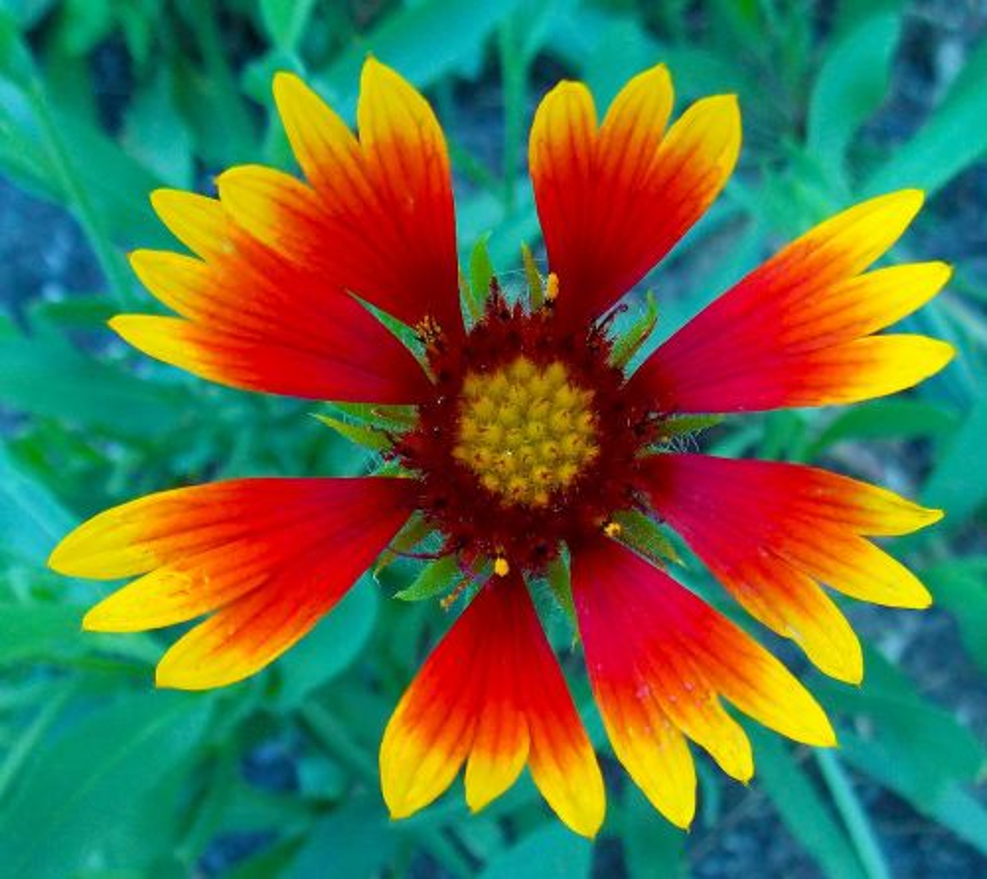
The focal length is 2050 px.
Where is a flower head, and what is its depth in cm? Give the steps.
Position in the image: (526, 439)
Endpoints: (115, 328), (936, 518)
Size in pixels = √((936 - 115)² + (518 - 328)²) = 843 px
True size ≈ 6.3 cm
Distance = focal length × true size / size in pixels = 2050 × 6.3 / 843 = 15.3 cm
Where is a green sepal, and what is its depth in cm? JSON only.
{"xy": [478, 279], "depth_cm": 15.7}
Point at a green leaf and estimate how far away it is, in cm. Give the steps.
Position in the image: (905, 731)
Endpoints: (822, 682), (968, 781)
Size in pixels = √((968 - 822)² + (781 - 682)²) = 176 px
True size ≈ 1.6 cm
Distance = focal length × true size / size in pixels = 2050 × 1.6 / 176 = 18.6 cm
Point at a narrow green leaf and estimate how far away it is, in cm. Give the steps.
Position in the image: (851, 85)
Endpoints: (820, 157), (885, 12)
Size in pixels = √((885 - 820)² + (157 - 12)²) = 159 px
True size ≈ 1.5 cm
Distance = focal length × true size / size in pixels = 2050 × 1.5 / 159 = 19.3 cm
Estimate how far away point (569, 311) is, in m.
0.166
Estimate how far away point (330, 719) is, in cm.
19.9
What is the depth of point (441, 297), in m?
0.162
